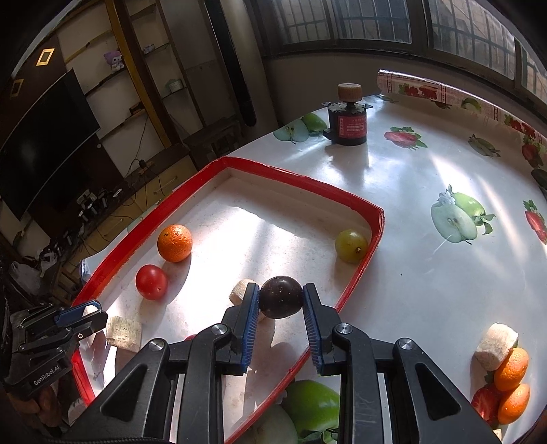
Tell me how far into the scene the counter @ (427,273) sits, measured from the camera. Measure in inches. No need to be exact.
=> 6 inches
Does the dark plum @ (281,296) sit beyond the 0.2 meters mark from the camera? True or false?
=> false
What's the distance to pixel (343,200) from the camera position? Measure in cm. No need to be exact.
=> 18 centimeters
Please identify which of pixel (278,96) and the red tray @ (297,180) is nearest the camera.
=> the red tray @ (297,180)
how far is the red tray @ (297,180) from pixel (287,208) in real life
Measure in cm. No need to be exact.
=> 3 centimeters
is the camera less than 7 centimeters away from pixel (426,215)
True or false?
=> false
